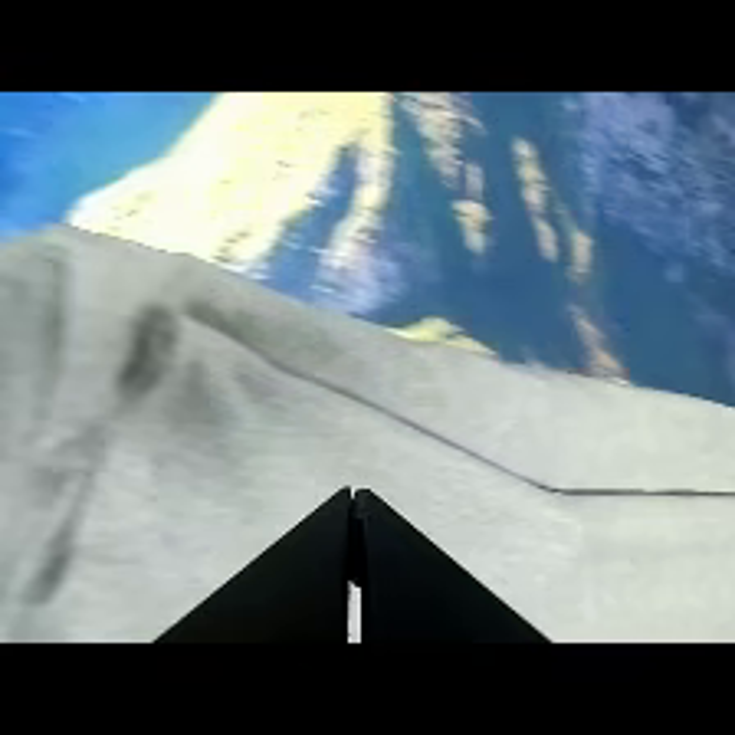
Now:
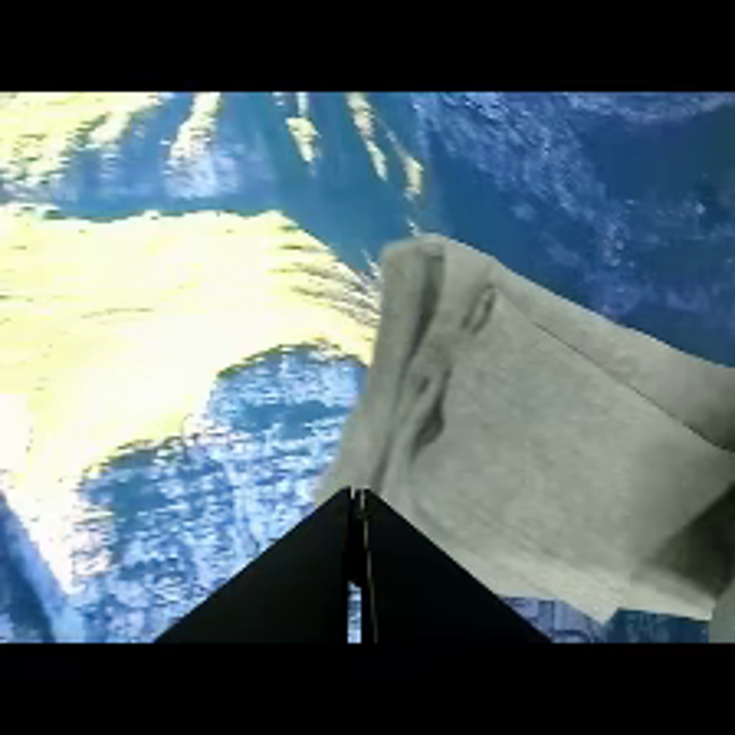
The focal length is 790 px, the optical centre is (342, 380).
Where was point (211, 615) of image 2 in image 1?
on the gripper
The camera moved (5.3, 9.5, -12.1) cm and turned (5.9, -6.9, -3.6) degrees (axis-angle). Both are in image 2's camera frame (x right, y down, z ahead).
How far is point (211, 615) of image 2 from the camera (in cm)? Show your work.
Same point in image 1: it moves with the camera, so can't triangulate
Estimated depth ≈ 11.3 cm
